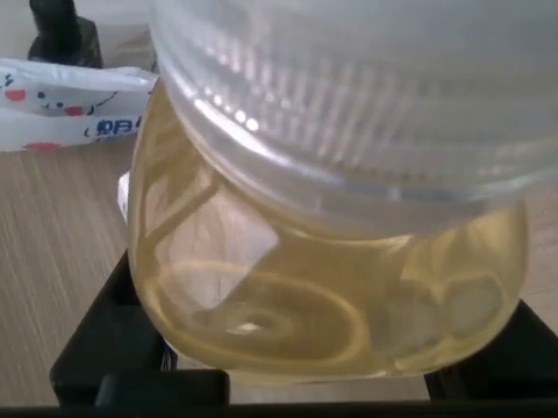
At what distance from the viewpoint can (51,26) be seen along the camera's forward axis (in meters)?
0.286

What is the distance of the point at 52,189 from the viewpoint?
0.333 m

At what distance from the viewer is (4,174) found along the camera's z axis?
12.73 inches

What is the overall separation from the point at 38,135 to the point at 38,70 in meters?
0.069

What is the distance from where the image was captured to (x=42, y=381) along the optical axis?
0.272m

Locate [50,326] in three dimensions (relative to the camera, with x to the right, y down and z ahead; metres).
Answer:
(-0.181, 0.094, 0.289)

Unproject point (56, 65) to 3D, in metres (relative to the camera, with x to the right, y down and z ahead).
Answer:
(-0.176, -0.114, 0.287)

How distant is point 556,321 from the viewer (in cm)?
33.3

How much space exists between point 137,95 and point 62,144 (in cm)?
9.2

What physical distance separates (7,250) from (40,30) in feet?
0.595

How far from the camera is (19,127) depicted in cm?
31.3

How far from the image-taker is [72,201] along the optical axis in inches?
13.17

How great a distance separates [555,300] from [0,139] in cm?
50.2

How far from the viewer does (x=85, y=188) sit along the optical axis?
0.344m

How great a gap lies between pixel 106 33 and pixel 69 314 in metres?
0.287

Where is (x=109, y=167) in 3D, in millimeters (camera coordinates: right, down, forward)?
(-164, -40, 359)

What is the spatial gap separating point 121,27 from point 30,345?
31.9 cm

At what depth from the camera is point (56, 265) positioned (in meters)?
0.309
